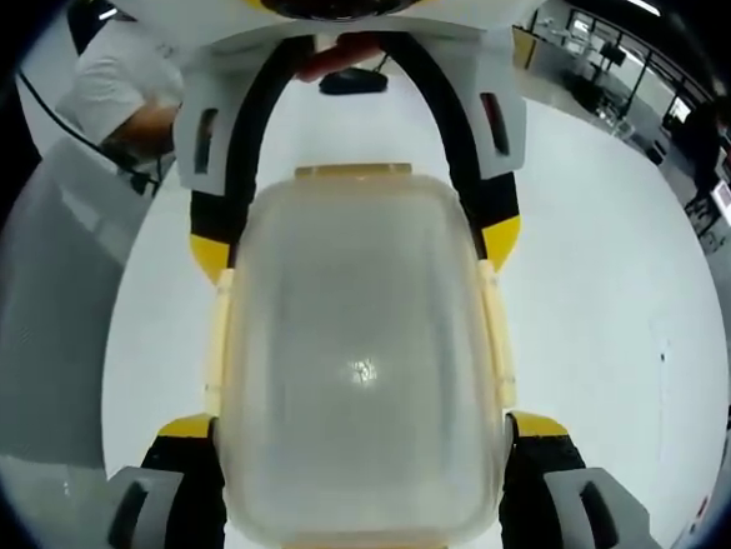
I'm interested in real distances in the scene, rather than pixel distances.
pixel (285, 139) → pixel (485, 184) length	25.1 centimeters.
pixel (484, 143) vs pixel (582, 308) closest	Pixel (484, 143).
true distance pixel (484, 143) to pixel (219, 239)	11.6 centimeters.
